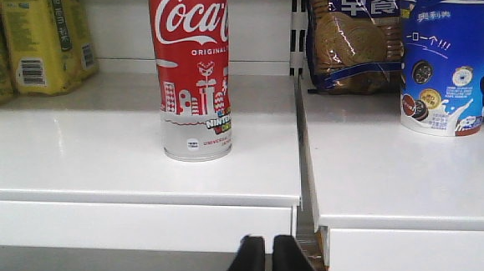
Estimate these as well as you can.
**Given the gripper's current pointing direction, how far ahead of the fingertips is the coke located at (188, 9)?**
About 172 millimeters along the axis.

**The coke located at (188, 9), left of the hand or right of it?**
Hmm, left.

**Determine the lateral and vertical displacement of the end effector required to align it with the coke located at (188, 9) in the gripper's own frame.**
Move the gripper 47 millimeters to the left and 69 millimeters up.

